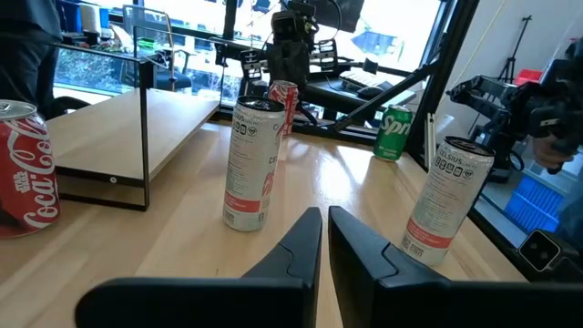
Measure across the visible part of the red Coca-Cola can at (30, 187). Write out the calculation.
Actual span ~ 12.8 cm
Edge pixels: (30, 103), (30, 233)
Span in the image = 233 - 103 = 130 px
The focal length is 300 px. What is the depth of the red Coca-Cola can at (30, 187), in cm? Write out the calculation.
Distance = focal length * actual span / span in the image = 300 * 12.8 / 130 = 29.5 cm
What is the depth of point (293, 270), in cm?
6.1
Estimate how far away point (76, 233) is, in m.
0.309
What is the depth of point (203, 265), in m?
0.304
